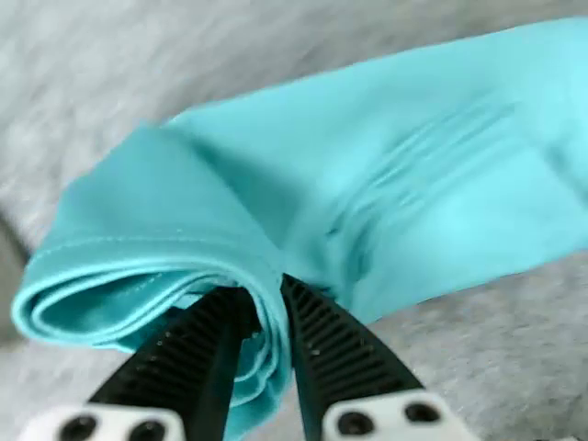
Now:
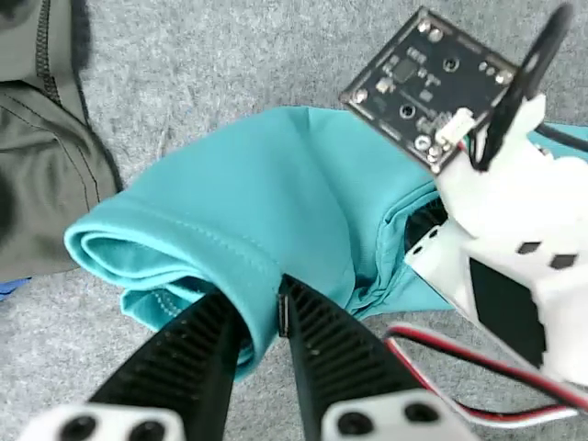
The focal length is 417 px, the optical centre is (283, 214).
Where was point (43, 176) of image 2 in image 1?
out of view
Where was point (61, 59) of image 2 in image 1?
out of view
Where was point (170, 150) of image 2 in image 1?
[61, 190]
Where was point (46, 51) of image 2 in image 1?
out of view
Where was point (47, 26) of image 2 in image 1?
out of view
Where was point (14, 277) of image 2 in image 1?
out of view
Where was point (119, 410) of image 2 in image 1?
on the gripper
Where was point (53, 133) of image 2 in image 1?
out of view
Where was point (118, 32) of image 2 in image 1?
out of view
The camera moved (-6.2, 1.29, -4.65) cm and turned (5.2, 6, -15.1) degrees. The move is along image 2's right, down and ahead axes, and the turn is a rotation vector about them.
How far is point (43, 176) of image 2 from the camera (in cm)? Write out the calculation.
In image 1: out of view, so can't triangulate
Estimated depth ≈ 23.7 cm
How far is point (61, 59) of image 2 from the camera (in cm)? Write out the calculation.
In image 1: out of view, so can't triangulate
Estimated depth ≈ 23.1 cm
